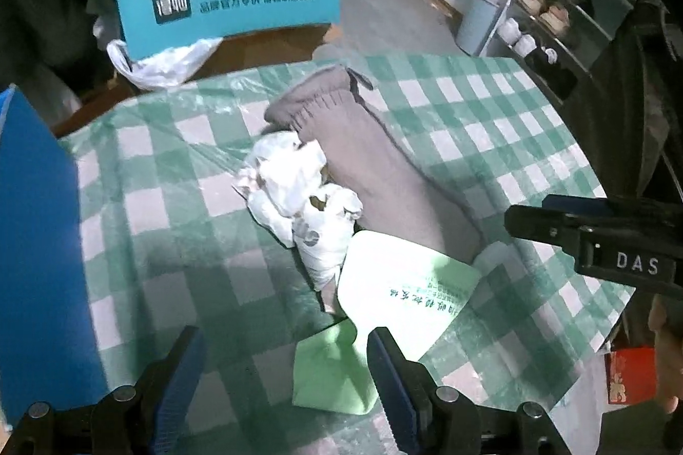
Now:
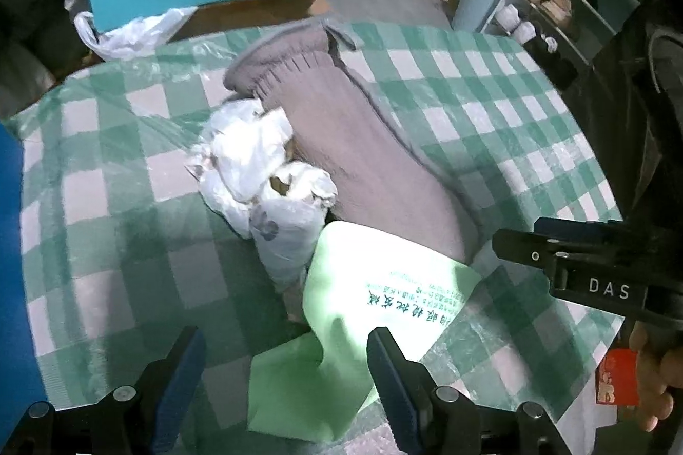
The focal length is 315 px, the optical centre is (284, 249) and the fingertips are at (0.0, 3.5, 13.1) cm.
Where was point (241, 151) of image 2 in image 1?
[285, 175]
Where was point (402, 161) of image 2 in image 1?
[414, 180]
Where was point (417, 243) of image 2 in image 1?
[427, 247]
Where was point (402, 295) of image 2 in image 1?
[416, 290]
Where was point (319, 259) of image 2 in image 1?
[349, 262]
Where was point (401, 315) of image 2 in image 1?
[416, 306]
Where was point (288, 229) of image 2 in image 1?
[326, 237]
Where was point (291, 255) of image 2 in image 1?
[329, 258]
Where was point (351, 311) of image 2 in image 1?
[376, 303]
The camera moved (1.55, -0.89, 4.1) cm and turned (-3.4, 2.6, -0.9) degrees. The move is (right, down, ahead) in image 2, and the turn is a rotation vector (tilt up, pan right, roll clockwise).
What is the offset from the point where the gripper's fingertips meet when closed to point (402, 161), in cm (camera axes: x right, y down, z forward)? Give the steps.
Match in image 1: (414, 180)
Lens distortion: small
With the camera's turn undone = (414, 180) rotated by (3.4, -2.6, 0.9) degrees = (401, 163)
Disparity in y = 163 − 161 = 2 px, too small to triangulate
Depth by eye ≈ 18.5 cm
Right of the camera ≈ 7.5 cm
Down from the camera ≈ -5.6 cm
Offset = (right, down, depth) − fingertips = (7.5, -5.6, 18.5) − (0.0, 3.5, 13.1) = (7.5, -9.1, 5.4) cm
Between the fingers? no
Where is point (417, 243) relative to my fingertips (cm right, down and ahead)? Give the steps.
Match in image 1: (427, 247)
Lens distortion: small
With the camera's turn undone = (427, 247) rotated by (3.4, -2.6, 0.9) degrees = (411, 231)
Disparity in y = 231 − 243 = -12 px
Pixels from centre = 231 − 249 = -18 px
Depth = (focal length × move down − pixels from centre × move ahead) ÷ disparity = (315 × (-0.89) − (-18) × 4.1) ÷ (-12) = (-280.35 − (-73.8)) ÷ (-12) = -206.55 ÷ (-12) = 17.2 cm
Right of the camera ≈ 7.8 cm
Down from the camera ≈ -0.3 cm
Offset = (right, down, depth) − fingertips = (7.8, -0.3, 17.2) − (0.0, 3.5, 13.1) = (7.8, -3.8, 4.1) cm
Between the fingers? no
